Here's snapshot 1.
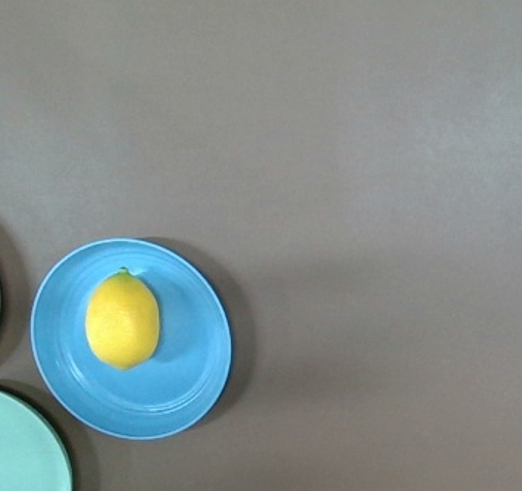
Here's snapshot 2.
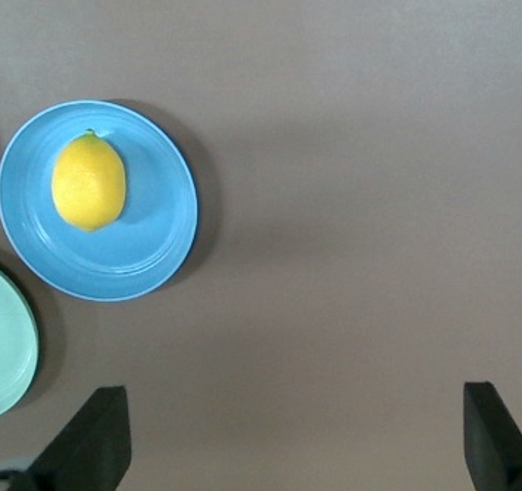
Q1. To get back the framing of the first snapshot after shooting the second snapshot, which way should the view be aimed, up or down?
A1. up

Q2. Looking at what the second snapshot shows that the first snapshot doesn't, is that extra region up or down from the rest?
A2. down

